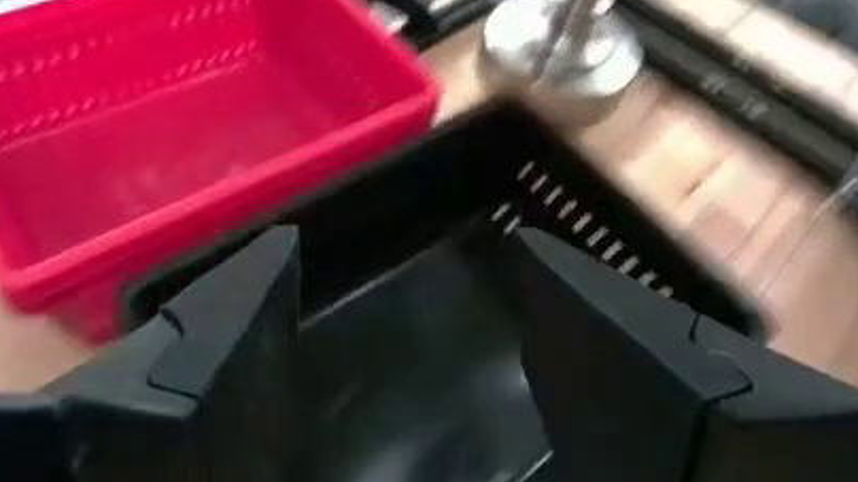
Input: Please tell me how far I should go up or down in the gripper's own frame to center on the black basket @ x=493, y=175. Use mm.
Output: Shift 47 mm down.
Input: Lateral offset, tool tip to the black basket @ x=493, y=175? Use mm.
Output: Estimate: 43 mm right.
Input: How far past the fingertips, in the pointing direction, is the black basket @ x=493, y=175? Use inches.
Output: Looks like 5.9 in.
